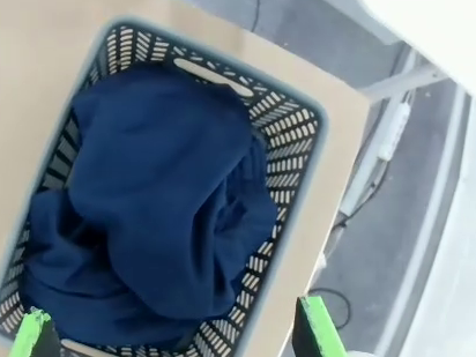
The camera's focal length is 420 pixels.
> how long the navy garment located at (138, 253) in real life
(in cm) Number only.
24.2
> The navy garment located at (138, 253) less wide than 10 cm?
nope
